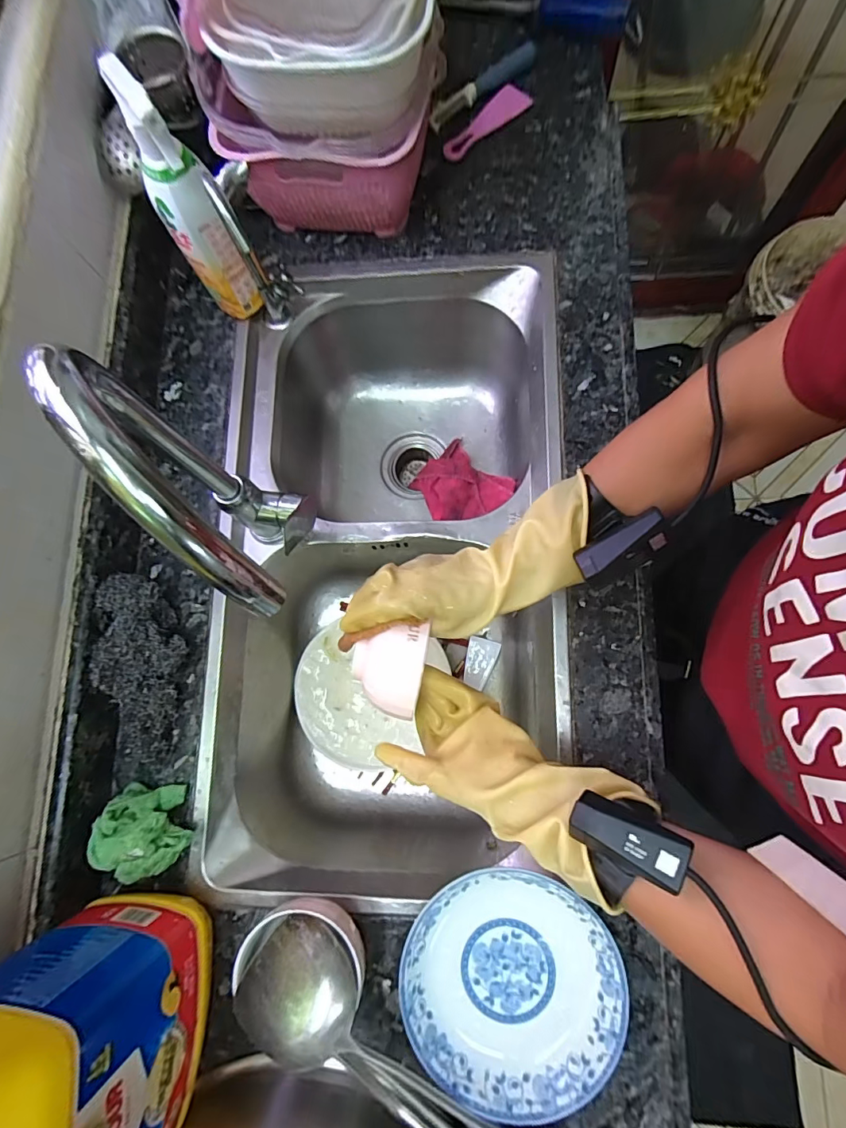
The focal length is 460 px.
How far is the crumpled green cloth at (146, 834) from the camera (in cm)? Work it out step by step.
Opposite edges: (88, 838), (192, 838)
Actual span ≈ 10.5 cm
Span in pixels = 192 − 88 = 104 px
Distance from the camera = focal length × actual span ÷ span in pixels = 460 × 10.5 ÷ 104 = 46.4 cm
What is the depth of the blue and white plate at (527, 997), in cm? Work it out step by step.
Opposite edges: (512, 869), (512, 1126)
Actual span ≈ 22.8 cm
Span in pixels = 1126 − 869 = 257 px
Distance from the camera = focal length × actual span ÷ span in pixels = 460 × 22.8 ÷ 257 = 40.8 cm
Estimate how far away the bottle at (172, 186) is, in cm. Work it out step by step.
Opposite edges: (101, 56), (256, 315)
Actual span ≈ 30.8 cm
Span in pixels = √((256 − 101)² + (315 − 56)²) = 302 px
Distance from the camera = focal length × actual span ÷ span in pixels = 460 × 30.8 ÷ 302 = 46.9 cm
